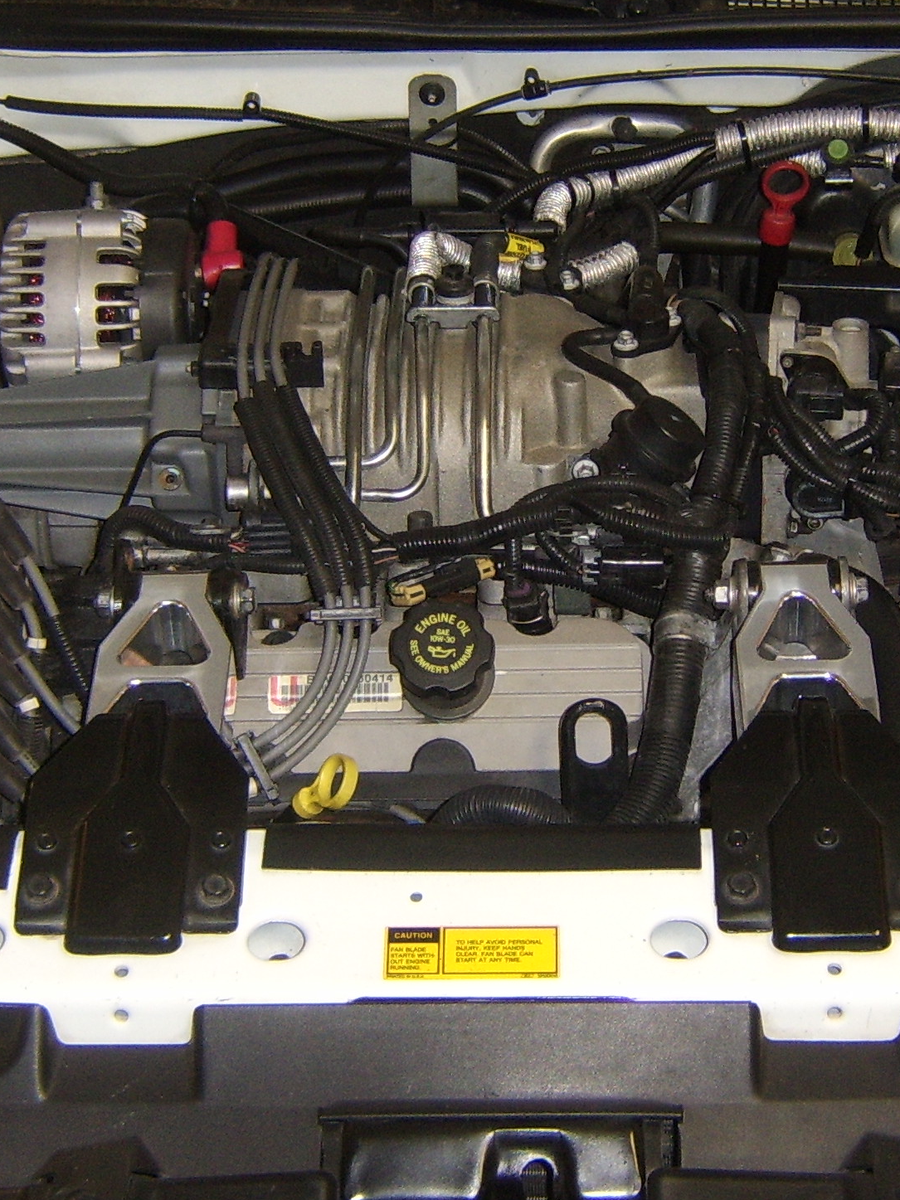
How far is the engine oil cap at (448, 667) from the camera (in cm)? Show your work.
Opposite edges: (441, 600), (441, 720)
True size ≈ 6.6 cm
Apparent size = 720 - 600 = 120 px
Focal length ≈ 2280 px
Depth = focal length * true size / apparent size = 2280 * 6.6 / 120 = 125.4 cm
